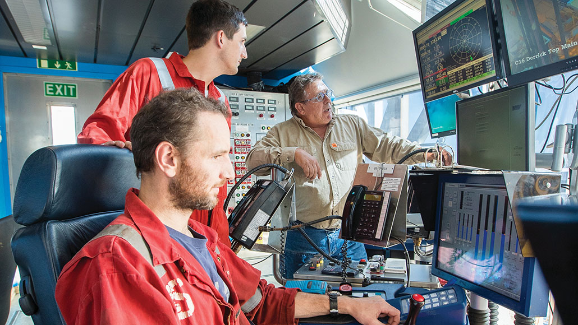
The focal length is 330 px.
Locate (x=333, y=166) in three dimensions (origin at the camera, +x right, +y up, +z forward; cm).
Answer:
(25, -2, 190)

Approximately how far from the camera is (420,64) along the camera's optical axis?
5.51 feet

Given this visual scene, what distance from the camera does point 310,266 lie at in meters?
1.37

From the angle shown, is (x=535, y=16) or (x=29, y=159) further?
(x=535, y=16)

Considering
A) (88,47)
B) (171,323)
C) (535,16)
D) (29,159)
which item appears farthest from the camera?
(88,47)

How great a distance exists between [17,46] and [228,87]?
7.11 feet

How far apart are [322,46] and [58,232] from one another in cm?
320

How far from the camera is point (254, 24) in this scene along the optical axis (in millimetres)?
3033

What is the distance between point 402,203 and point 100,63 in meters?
4.21

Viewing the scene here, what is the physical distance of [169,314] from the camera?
68 centimetres

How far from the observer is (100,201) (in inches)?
39.3

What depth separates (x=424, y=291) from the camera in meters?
1.09

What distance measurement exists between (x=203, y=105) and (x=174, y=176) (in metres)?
0.23

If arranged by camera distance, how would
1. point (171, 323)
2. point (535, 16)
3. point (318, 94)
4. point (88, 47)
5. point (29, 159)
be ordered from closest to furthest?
1. point (171, 323)
2. point (29, 159)
3. point (535, 16)
4. point (318, 94)
5. point (88, 47)

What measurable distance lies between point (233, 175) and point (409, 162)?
1006 millimetres

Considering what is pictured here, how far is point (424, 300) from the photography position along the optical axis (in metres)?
0.91

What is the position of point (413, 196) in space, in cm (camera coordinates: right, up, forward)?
(48, -13, 127)

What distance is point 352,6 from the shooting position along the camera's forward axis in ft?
10.5

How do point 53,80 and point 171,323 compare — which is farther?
point 53,80

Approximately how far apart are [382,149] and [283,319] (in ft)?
3.82

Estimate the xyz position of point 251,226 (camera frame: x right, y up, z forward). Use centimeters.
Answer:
(-14, -24, 122)

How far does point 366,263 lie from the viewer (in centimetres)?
134

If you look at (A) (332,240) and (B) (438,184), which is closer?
(B) (438,184)
